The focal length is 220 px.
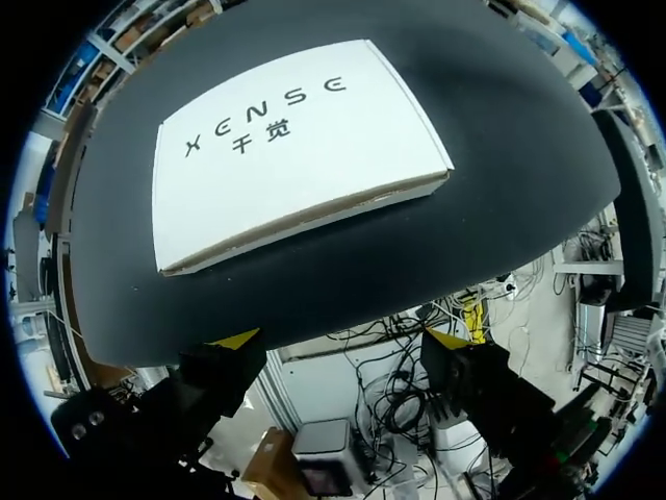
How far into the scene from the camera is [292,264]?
0.152 meters

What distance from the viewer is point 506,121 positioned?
14.8 cm

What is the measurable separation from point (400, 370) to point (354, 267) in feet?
2.624

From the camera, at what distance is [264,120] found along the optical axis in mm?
110

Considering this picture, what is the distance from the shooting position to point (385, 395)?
762 millimetres

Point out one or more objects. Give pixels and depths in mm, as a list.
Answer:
- white box [296, 150]: 108 mm
- tabletop [521, 218]: 143 mm

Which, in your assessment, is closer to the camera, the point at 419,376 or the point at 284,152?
the point at 284,152

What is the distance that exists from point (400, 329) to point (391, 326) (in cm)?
3.8

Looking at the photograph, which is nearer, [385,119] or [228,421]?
[385,119]

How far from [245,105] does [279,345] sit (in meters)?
0.174

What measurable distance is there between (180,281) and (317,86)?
19.1cm

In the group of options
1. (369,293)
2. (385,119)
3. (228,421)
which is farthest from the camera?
(228,421)

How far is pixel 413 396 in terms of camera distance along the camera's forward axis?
0.754 metres

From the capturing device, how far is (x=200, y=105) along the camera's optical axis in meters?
0.115

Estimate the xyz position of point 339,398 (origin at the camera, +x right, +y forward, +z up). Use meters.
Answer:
(-0.011, 0.789, -0.594)

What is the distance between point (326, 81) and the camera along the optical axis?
10.9 centimetres

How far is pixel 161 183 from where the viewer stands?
0.372 ft

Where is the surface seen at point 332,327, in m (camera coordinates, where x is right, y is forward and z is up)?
(-0.007, 0.148, -0.049)
